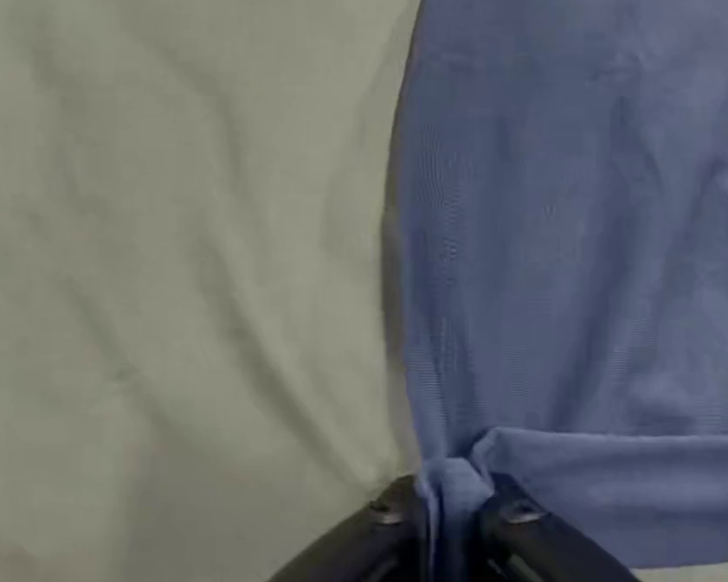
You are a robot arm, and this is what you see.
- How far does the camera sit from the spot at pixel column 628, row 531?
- about 5.9 inches
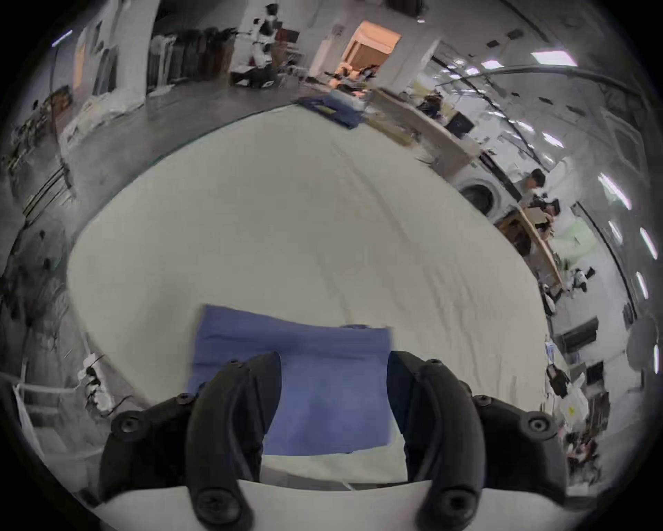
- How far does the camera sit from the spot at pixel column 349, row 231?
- about 14.0 inches
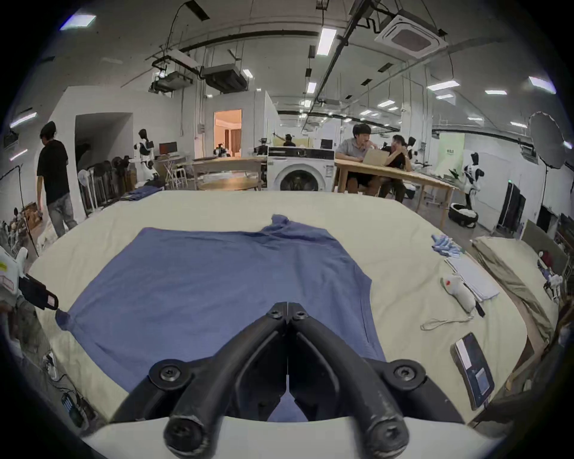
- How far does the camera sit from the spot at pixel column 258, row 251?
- about 16.3 inches
